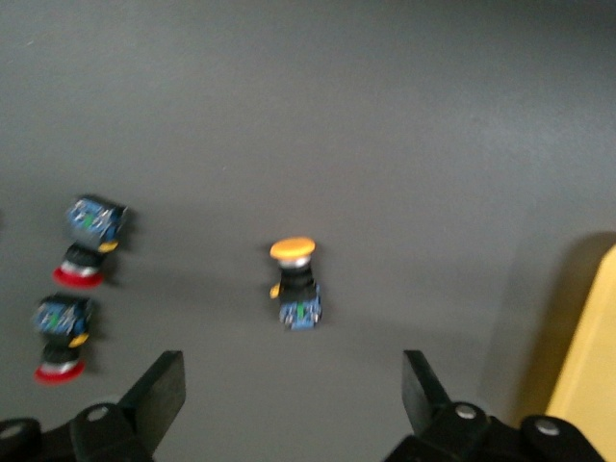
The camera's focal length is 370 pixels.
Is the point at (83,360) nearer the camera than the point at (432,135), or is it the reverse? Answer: point at (432,135)
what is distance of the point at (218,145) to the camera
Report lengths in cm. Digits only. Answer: 32.5
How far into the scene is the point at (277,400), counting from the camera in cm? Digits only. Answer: 37.5
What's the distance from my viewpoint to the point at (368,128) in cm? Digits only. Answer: 32.0
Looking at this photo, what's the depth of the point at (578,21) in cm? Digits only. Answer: 30.0
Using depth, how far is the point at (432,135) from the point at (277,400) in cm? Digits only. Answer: 29.5
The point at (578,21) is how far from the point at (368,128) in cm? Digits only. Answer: 18.8
